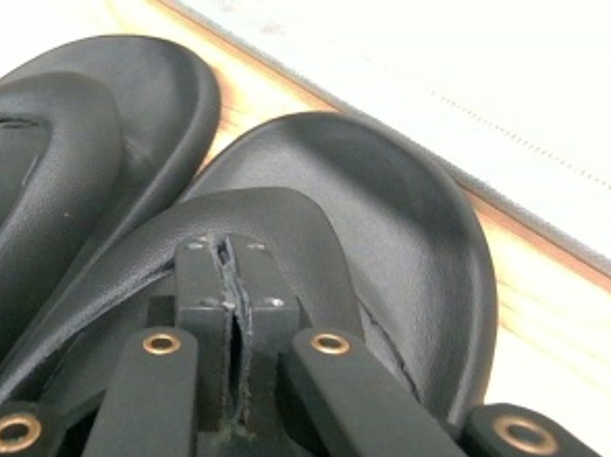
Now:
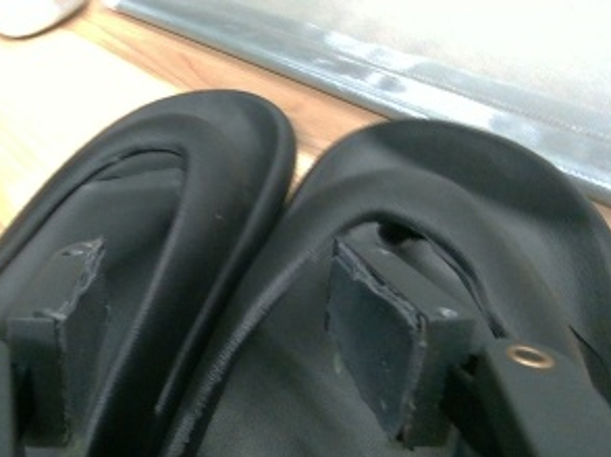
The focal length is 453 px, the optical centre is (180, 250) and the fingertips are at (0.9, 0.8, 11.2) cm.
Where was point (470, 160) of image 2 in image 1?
[387, 177]
